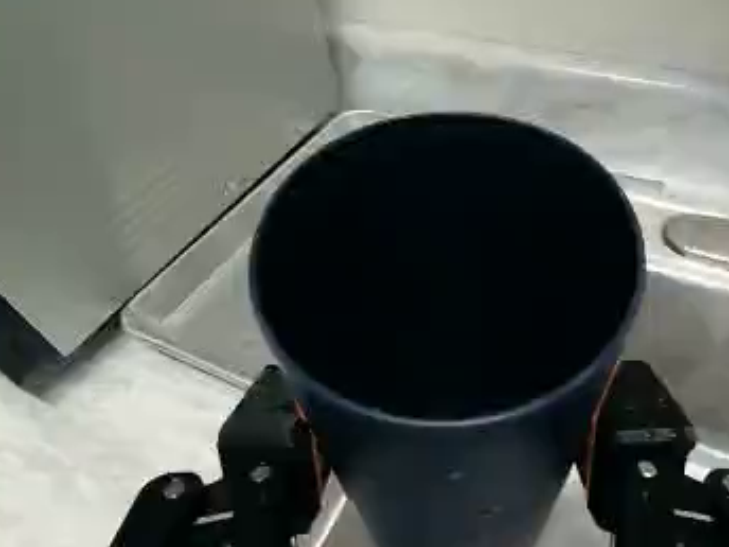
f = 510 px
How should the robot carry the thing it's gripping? Keep it upright with a steady, gentle grip and move slowly so it doesn't slip or tip.
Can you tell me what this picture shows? A black two-jawed gripper holds a dark blue, open-topped cup-like container above a pale surface, with a clear-looking, rimmed rectangular object and a grey panel behind it.
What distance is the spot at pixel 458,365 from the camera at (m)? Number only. 0.184
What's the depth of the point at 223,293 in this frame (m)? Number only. 0.432
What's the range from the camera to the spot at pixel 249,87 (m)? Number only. 0.437
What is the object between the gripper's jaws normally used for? Holding drinks or other contents
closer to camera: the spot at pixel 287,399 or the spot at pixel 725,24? spot at pixel 287,399
